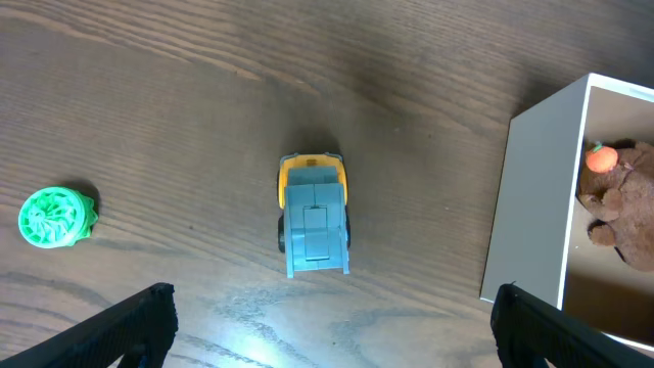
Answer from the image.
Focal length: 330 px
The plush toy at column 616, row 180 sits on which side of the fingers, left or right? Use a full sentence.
In the photo, the plush toy at column 616, row 180 is found to the right of the gripper.
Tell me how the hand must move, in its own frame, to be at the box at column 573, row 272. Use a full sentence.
Measured from the fingertips in the gripper's own frame, the box at column 573, row 272 lies 0.239 meters right, 0.146 meters down and 0.181 meters forward.
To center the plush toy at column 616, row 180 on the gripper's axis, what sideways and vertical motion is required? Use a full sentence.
The alignment correction needed for the plush toy at column 616, row 180 in gripper coordinates is 0.246 meters right and 0.048 meters down.
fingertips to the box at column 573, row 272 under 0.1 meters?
Nope
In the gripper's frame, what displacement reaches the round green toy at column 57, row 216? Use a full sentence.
Using the gripper's own axes, the move from the fingertips to the round green toy at column 57, row 216 is 0.229 meters left, 0.074 meters down and 0.166 meters forward.
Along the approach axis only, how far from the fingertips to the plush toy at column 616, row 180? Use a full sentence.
Along where the gripper points, the separation between its tips and the plush toy at column 616, row 180 is 0.183 meters.
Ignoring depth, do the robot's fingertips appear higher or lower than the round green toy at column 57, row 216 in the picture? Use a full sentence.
In the picture, the robot's fingertips appear lower than the round green toy at column 57, row 216.
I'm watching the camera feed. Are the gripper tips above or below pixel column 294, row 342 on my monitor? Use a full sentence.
In the camera image, the gripper tips are above pixel column 294, row 342.
